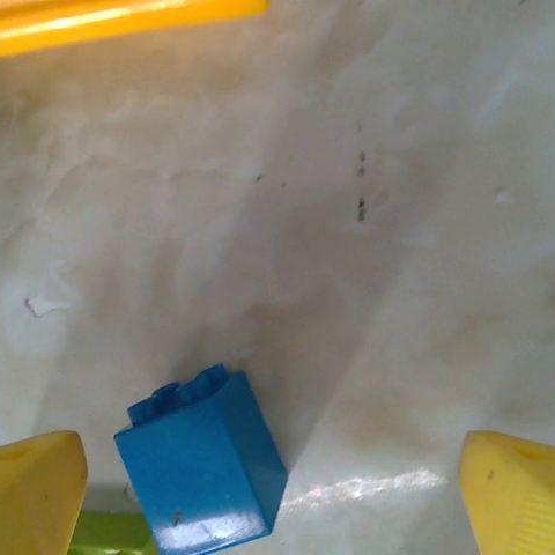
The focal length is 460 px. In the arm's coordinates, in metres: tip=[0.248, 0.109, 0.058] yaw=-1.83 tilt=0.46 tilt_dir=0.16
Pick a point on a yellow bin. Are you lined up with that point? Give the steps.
Yellow bin: pixel (74, 29)
Where the gripper would land: (305, 388)
Offset right in the picture: about -0.057 m
Offset up in the picture: about 0.103 m
Picture right, in the arm's axes = (cos(yaw), sin(yaw)) = (cos(-1.83), sin(-1.83)) = (-0.256, -0.967)
Picture up, in the arm's axes = (-sin(yaw), cos(yaw)) = (0.967, -0.256)
Move = offset right * picture right + offset up * picture up = -0.057 * (-0.256, -0.967) + 0.103 * (0.967, -0.256) = (0.114, 0.029) m
Target = tip + move = (0.248, 0.109) + (0.114, 0.029) = (0.362, 0.138) m
Distance to move = sqrt(0.114^2 + 0.029^2) = 0.118 m
Lined up (within 0.02 m)? 0.118 >= 0.02, so no
